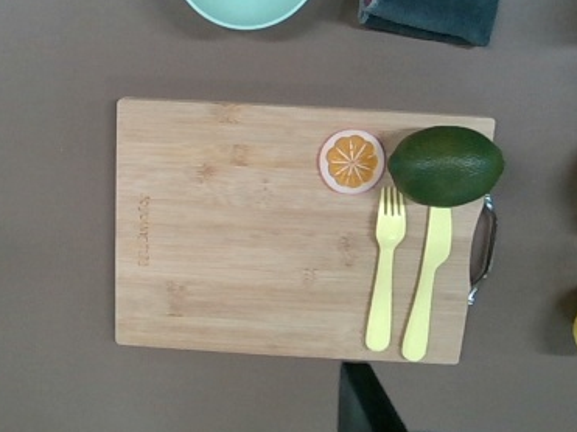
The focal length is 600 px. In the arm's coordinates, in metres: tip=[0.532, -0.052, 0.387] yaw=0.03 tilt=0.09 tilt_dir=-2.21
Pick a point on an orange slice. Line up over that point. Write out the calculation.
Orange slice: pixel (350, 159)
Going straight down, the gripper lands at: (215, 145)
Error right in the image: about 0.118 m
Error up in the image: about -0.012 m
Image right, in the arm's axes = (cos(yaw), sin(yaw)) = (cos(0.03), sin(0.03)) = (1.000, 0.030)
Image up, in the arm's axes = (-sin(yaw), cos(yaw)) = (-0.030, 1.000)
Move = error right * image right + error up * image up = 0.118 * (1.000, 0.030) + (-0.012) * (-0.030, 1.000) = (0.118, -0.008) m
New position = tip + move = (0.532, -0.052) + (0.118, -0.008) = (0.650, -0.060) m
Distance to move = sqrt(0.118^2 + (-0.008)^2) = 0.118 m
Lined up already (within 0.02 m)? 0.118 >= 0.02, so no
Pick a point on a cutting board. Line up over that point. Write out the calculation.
Cutting board: pixel (243, 257)
Going straight down, the gripper lands at: (215, 145)
Error right in the image: about 0.024 m
Error up in the image: about -0.105 m
Image right, in the arm's axes = (cos(yaw), sin(yaw)) = (cos(0.03), sin(0.03)) = (1.000, 0.030)
Image up, in the arm's axes = (-sin(yaw), cos(yaw)) = (-0.030, 1.000)
Move = error right * image right + error up * image up = 0.024 * (1.000, 0.030) + (-0.105) * (-0.030, 1.000) = (0.027, -0.104) m
New position = tip + move = (0.532, -0.052) + (0.027, -0.104) = (0.559, -0.156) m
Distance to move = sqrt(0.027^2 + (-0.104)^2) = 0.107 m
Lined up already (within 0.02 m)? 0.107 >= 0.02, so no
